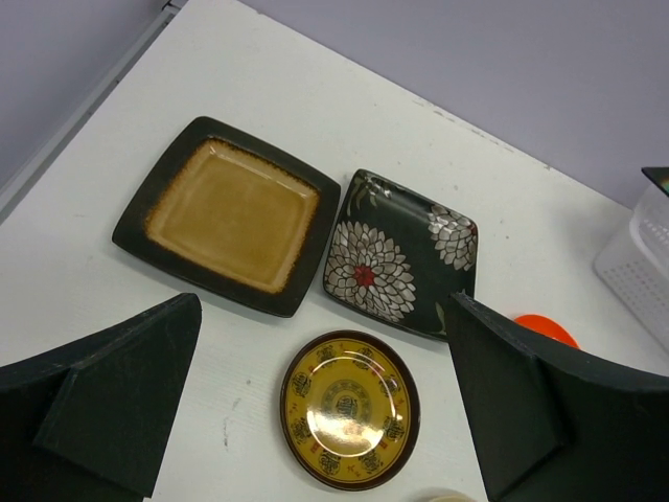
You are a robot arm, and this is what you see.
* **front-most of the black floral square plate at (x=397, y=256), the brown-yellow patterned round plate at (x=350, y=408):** The brown-yellow patterned round plate
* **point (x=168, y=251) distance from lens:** 39.0 centimetres
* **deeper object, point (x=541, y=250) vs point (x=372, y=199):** Point (x=541, y=250)
